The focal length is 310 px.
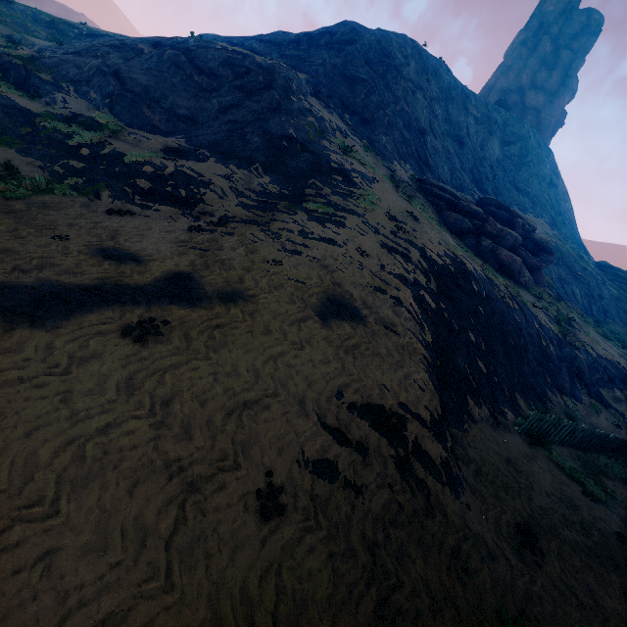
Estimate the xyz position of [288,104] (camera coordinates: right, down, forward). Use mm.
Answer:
(-1654, -13844, 20750)

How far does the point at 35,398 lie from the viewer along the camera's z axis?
160 inches

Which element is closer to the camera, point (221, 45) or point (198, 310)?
point (198, 310)

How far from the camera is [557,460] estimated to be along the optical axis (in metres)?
10.3

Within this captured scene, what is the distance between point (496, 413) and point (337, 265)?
300 inches

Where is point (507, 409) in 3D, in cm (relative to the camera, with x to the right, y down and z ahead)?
(716, 352, 1154)

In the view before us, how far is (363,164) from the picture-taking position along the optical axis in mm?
19219

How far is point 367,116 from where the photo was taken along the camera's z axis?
27.9m

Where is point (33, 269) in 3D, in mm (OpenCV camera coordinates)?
(-5677, -885, 6363)

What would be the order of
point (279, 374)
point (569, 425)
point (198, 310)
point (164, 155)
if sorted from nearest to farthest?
point (279, 374)
point (198, 310)
point (569, 425)
point (164, 155)

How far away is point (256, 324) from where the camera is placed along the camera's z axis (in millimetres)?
6883

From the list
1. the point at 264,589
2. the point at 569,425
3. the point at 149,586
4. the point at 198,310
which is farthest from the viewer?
the point at 569,425

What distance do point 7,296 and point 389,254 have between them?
35.5ft

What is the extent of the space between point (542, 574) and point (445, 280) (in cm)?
987

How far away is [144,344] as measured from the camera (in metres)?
5.48

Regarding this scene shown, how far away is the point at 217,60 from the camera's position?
2120 centimetres

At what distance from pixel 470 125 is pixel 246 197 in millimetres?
46035

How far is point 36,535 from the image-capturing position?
3.02m

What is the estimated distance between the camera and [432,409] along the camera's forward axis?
7.21 metres

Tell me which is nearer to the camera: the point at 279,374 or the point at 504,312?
the point at 279,374

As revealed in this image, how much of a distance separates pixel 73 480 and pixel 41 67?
26.4 metres

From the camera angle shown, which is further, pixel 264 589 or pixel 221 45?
pixel 221 45

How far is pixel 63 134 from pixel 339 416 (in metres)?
17.5
